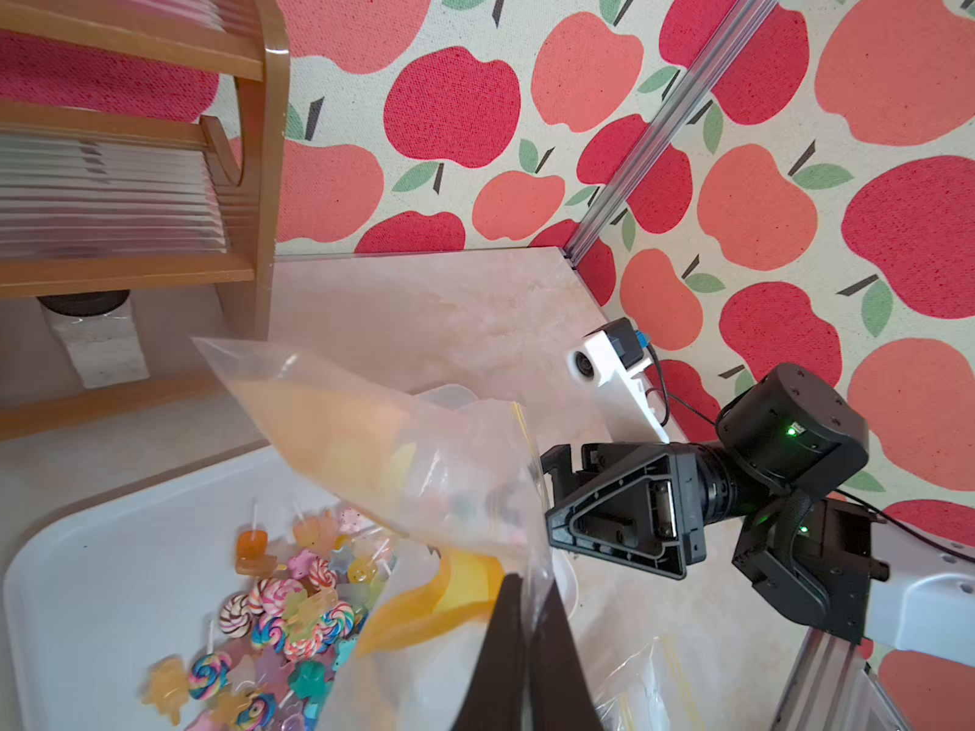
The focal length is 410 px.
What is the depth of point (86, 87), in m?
0.31
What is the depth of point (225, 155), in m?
0.30
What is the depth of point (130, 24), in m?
0.16
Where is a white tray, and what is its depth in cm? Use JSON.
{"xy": [122, 577], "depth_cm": 28.4}
